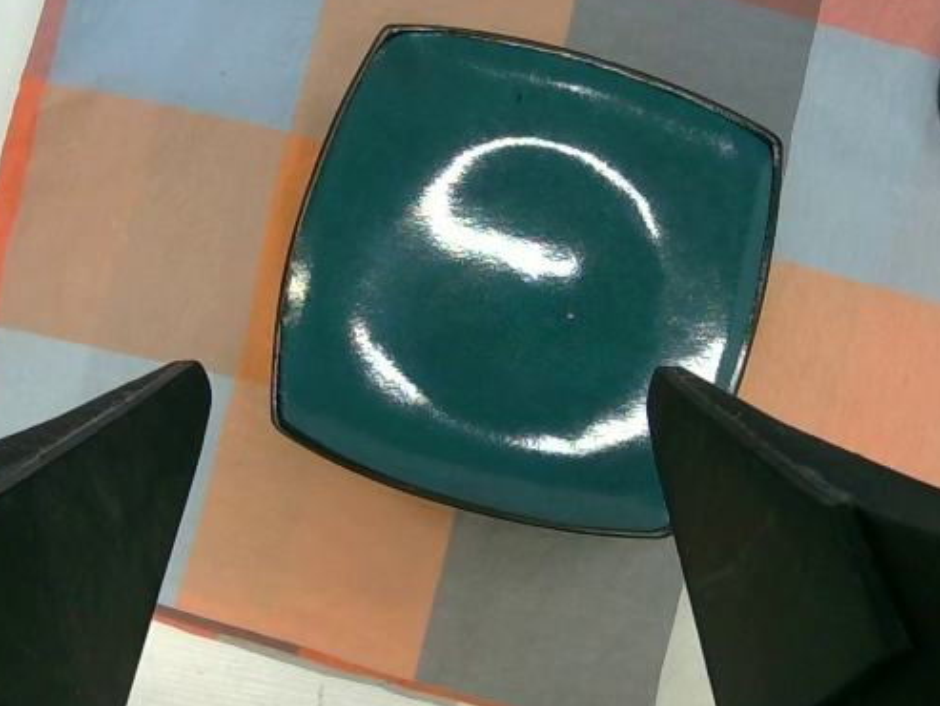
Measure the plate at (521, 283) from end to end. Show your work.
Real size ≈ 18.4 cm
Endpoints: (300, 217), (749, 348)
Apparent size = √((749 − 300)² + (348 − 217)²) = 468 px
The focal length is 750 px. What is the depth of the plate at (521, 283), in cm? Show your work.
Distance from the camera = focal length × real size / apparent size = 750 × 18.4 / 468 = 29.5 cm
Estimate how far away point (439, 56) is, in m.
0.29
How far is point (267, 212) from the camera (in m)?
0.31
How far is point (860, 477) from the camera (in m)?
0.09
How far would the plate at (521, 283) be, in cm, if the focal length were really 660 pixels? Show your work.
Distance from the camera = focal length × real size / apparent size = 660 × 18.4 / 468 = 25.9 cm
